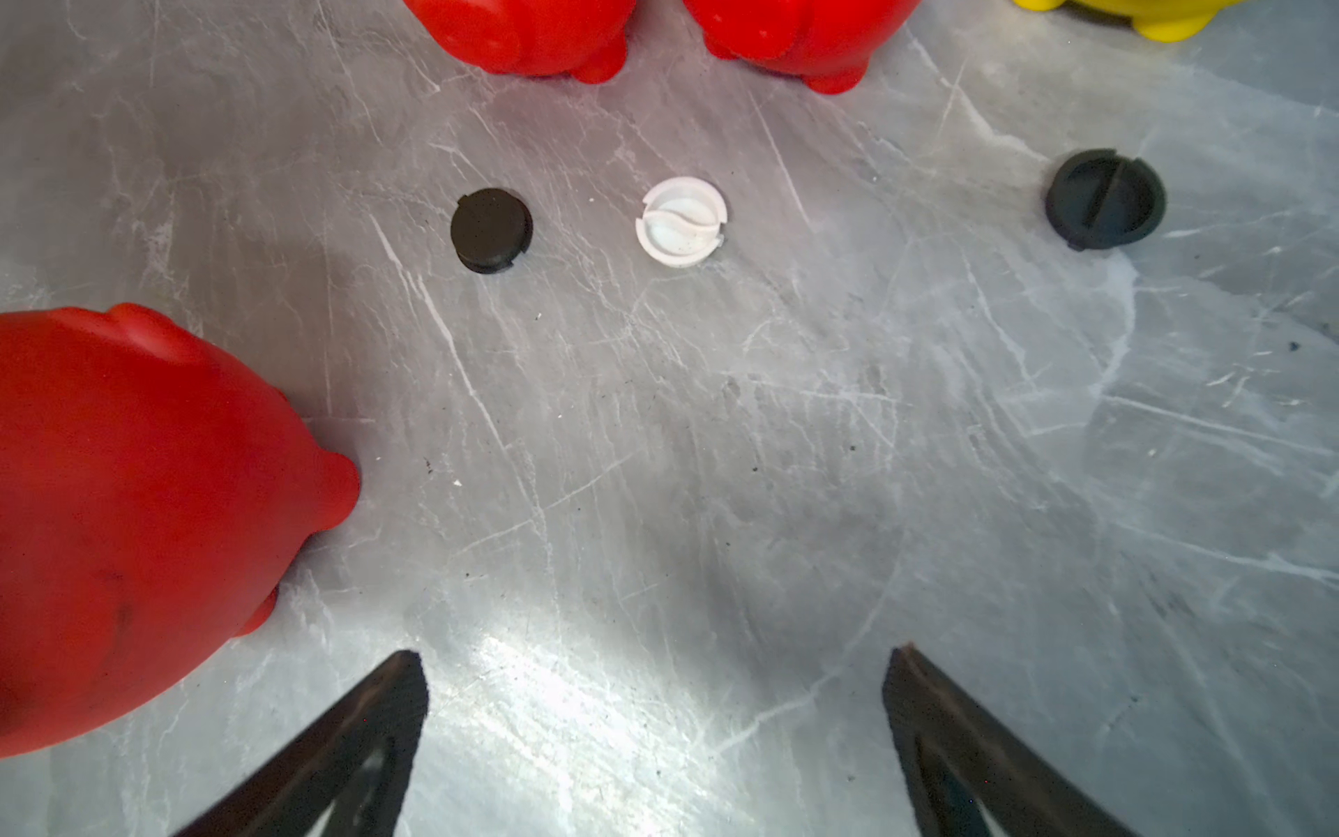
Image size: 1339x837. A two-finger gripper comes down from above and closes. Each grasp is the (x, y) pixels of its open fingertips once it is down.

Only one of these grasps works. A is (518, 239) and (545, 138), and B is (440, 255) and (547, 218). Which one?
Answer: B

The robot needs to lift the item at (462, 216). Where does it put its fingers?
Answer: [[442, 276], [543, 189]]

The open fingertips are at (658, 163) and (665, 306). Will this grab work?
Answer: Yes

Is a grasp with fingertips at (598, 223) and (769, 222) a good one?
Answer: Yes

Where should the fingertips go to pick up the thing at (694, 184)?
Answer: [[600, 226], [766, 237]]

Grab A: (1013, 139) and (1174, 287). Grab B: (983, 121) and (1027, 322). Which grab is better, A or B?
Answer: A

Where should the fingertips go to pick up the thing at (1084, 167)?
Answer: [[1034, 150], [1164, 262]]

